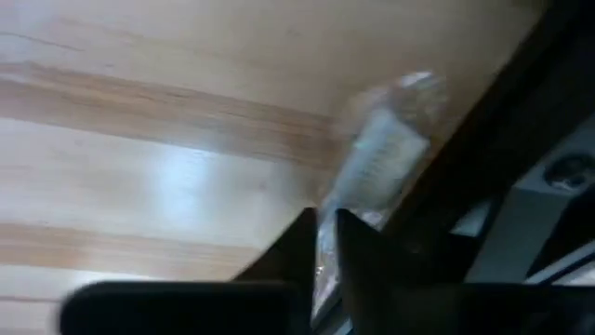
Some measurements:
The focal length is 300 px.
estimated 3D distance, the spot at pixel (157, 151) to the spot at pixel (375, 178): 6.9 cm.
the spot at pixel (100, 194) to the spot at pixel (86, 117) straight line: 3.4 cm.
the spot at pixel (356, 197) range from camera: 10.5 cm.
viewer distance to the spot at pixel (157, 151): 9.1 cm.
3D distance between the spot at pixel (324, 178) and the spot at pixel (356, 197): 1.5 cm.
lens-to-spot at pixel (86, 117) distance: 8.2 cm.
